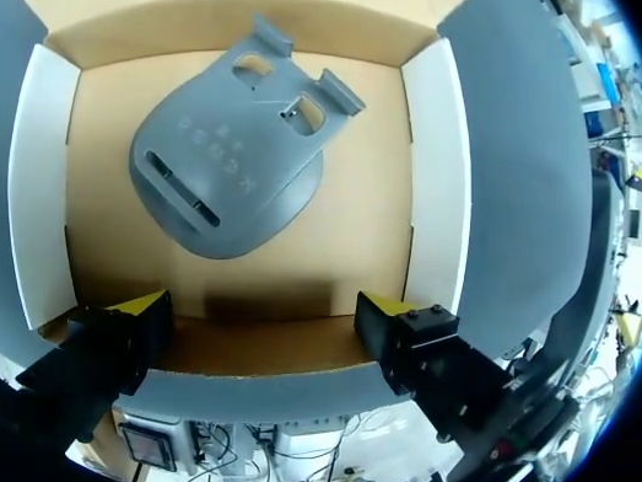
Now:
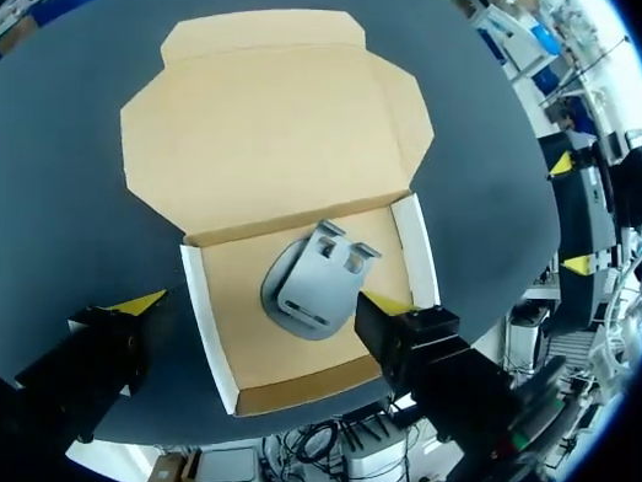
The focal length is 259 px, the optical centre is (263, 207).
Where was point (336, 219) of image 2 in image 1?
[300, 56]
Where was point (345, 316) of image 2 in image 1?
[266, 228]
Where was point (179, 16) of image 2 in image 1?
out of view
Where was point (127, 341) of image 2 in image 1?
on the gripper
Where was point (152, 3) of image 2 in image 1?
out of view
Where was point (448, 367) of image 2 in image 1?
on the gripper
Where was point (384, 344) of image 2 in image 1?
on the gripper
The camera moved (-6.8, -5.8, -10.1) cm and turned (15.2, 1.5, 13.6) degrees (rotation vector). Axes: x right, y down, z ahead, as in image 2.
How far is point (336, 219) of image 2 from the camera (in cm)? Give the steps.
Match in image 1: (300, 56)
Lens distortion: too large to triangulate
Estimated depth ≈ 23.4 cm
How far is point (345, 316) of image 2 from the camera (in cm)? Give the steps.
Match in image 1: (266, 228)
Lens distortion: too large to triangulate
Estimated depth ≈ 20.6 cm
